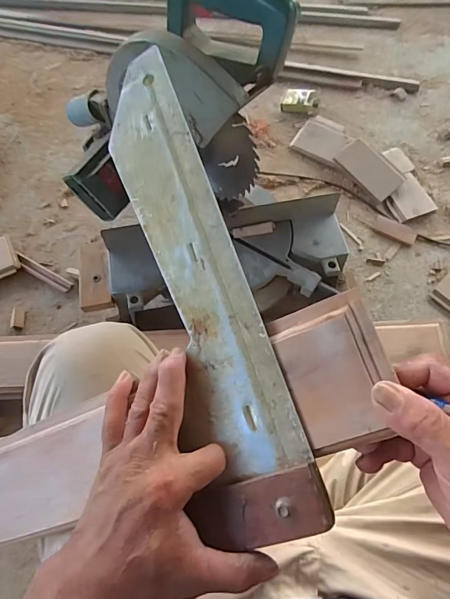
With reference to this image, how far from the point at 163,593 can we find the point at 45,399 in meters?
0.22

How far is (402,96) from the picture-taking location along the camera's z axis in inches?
42.30

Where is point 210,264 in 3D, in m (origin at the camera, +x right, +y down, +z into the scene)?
(-0.012, -0.028, 0.325)

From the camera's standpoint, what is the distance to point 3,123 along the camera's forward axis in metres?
1.04

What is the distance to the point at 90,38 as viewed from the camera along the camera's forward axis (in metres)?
1.27

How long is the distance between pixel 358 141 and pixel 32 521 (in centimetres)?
94.3

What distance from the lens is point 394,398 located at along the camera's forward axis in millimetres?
250

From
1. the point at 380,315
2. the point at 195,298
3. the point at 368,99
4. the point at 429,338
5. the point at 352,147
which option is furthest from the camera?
the point at 368,99

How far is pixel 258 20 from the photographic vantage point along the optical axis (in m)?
0.48

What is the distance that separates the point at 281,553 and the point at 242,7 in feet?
1.97

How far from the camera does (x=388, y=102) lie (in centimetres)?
107.0

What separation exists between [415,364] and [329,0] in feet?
4.65

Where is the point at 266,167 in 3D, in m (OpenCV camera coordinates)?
(0.099, -0.316, 0.955)

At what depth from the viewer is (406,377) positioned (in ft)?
0.88

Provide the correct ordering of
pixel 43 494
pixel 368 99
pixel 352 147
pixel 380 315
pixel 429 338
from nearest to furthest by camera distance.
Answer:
pixel 43 494, pixel 429 338, pixel 380 315, pixel 352 147, pixel 368 99

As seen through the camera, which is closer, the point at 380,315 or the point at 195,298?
the point at 195,298

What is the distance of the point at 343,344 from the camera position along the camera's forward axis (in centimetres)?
27.7

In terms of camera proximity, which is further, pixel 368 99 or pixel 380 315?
pixel 368 99

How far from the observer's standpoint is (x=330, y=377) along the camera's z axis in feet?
0.91

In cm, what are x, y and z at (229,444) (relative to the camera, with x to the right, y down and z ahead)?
(0.3, 10.8, 29.8)

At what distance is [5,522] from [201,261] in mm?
314

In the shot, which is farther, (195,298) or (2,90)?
(2,90)

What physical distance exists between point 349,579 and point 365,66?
4.047 ft
